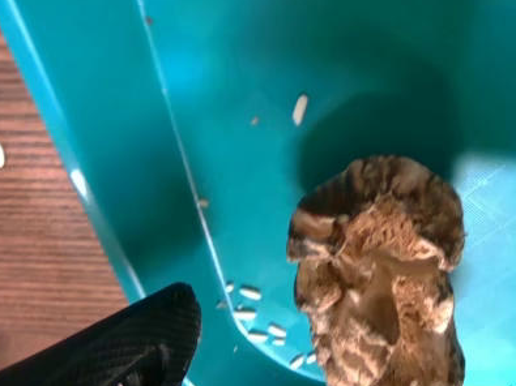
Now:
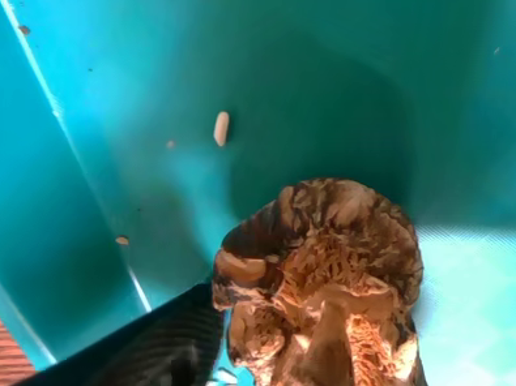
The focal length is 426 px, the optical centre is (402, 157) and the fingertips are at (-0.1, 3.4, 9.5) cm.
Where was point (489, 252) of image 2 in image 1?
out of view
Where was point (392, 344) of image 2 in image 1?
[434, 301]
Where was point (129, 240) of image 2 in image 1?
[209, 201]
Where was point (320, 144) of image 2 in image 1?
[382, 122]
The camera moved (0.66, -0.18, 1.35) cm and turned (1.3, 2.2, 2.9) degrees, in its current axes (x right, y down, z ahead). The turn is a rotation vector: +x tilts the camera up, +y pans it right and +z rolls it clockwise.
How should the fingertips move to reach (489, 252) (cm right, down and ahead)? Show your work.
In image 1: out of view, so can't triangulate
Depth by eye ≈ 8.8 cm
Right of the camera = (x - centre x) · depth / focal length = (489 - 402) · 8.8 / 426 = 1.8 cm
Down from the camera = (y - centre y) · depth / focal length = (252 - 157) · 8.8 / 426 = 2.0 cm
Offset = (right, down, depth) - fingertips = (1.8, 2.0, 8.8) - (-0.1, 3.4, 9.5) = (1.9, -1.4, -0.7) cm
Between the fingers? maybe
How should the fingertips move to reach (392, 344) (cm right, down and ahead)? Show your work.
In image 1: (434, 301)
Lens distortion: small
With the camera's turn undone = (434, 301) rotated by (-1.3, -2.2, -2.9) degrees = (425, 310)
Disparity in y = 310 - 344 = -34 px
Pixels from centre = 310 - 157 = 153 px
Depth = (focal length · move down - pixels from centre · move ahead) / disparity = (426 · (-0.18) - 153 · 1.35) / (-34) = (-76.68 - 206.55) / (-34) = -283.23 / (-34) = 8.3 cm
Right of the camera = (x - centre x) · depth / focal length = (392 - 402) · 8.3 / 426 = -0.2 cm
Down from the camera = (y - centre y) · depth / focal length = (344 - 157) · 8.3 / 426 = 3.6 cm
Offset = (right, down, depth) - fingertips = (-0.2, 3.6, 8.3) - (-0.1, 3.4, 9.5) = (-0.1, 0.2, -1.2) cm
Between the fingers? yes
